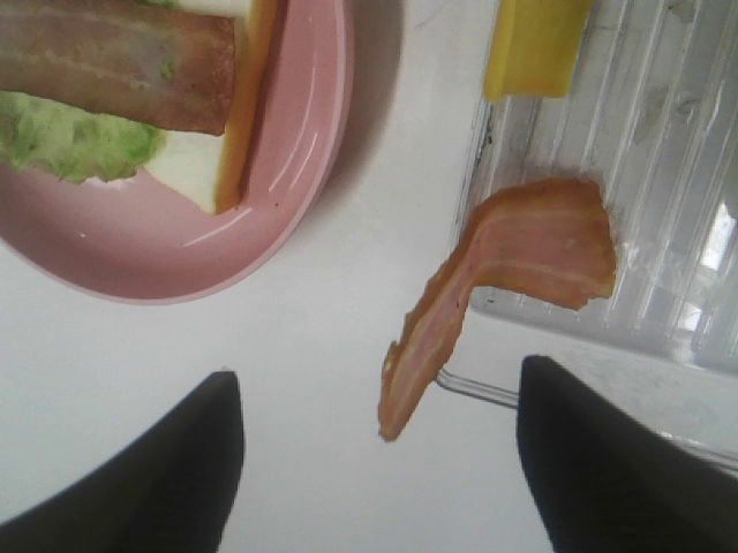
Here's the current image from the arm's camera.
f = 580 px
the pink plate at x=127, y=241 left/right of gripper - Left
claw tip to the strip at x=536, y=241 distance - 11.7 centimeters
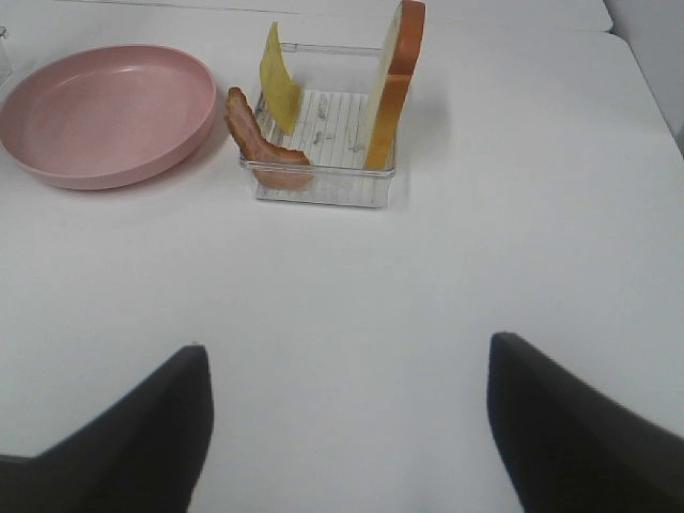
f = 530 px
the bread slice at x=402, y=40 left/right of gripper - Right
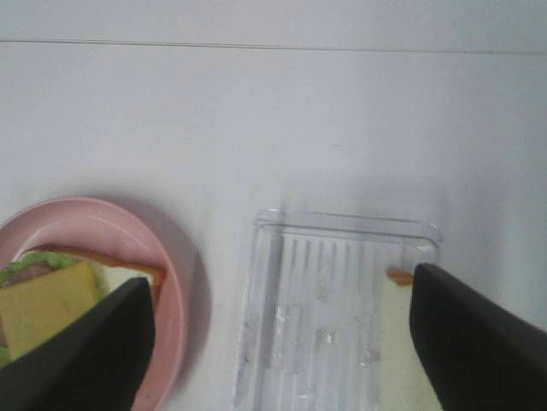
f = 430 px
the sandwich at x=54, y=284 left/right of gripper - Left
